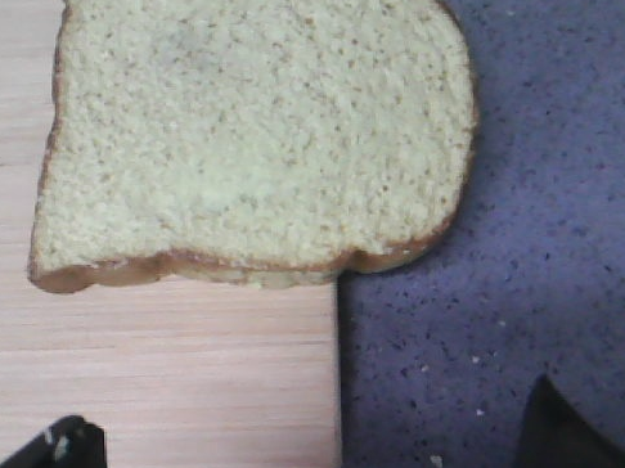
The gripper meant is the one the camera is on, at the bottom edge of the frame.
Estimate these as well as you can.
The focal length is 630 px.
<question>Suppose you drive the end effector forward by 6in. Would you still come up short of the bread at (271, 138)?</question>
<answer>no</answer>
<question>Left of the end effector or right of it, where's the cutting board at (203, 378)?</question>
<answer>left</answer>
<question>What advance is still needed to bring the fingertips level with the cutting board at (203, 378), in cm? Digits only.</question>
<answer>8.3</answer>
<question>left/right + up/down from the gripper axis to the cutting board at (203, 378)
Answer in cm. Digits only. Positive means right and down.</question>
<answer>[-3.3, 3.0]</answer>
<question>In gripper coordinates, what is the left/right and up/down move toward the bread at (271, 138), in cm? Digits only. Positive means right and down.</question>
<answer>[-1.1, -4.3]</answer>
